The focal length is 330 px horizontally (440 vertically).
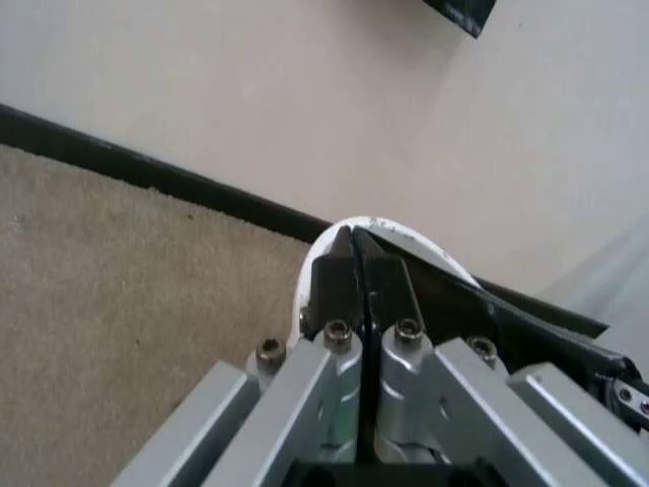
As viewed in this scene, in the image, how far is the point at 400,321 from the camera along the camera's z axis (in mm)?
92

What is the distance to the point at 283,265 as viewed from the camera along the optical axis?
64.6cm

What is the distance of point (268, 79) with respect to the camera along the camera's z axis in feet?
1.74

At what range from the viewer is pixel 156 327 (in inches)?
18.54

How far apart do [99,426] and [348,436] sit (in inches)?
15.90

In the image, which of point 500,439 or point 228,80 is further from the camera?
point 228,80

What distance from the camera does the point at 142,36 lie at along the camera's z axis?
0.48 metres

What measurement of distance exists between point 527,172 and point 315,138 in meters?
0.45

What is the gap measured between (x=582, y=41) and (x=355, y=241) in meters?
0.65

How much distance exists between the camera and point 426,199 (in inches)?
27.18

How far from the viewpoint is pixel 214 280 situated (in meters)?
0.56

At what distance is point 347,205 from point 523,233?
43.8cm

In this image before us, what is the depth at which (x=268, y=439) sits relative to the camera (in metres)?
0.06

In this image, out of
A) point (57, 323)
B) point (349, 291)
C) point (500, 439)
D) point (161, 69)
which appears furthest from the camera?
point (161, 69)

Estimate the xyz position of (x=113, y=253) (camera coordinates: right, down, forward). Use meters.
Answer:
(-0.327, 0.011, 0.502)

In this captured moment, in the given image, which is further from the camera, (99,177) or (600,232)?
(600,232)

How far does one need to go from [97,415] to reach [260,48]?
430mm

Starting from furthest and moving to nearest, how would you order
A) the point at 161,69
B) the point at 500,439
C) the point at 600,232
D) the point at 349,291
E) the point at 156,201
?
the point at 600,232
the point at 156,201
the point at 161,69
the point at 349,291
the point at 500,439

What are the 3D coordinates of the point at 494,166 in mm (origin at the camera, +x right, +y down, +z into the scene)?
(345, -117, 666)

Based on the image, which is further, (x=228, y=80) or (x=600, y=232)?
(x=600, y=232)

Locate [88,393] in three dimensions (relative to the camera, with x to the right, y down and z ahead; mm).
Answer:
(-284, 135, 389)

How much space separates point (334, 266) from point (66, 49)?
0.57m

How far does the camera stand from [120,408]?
394mm
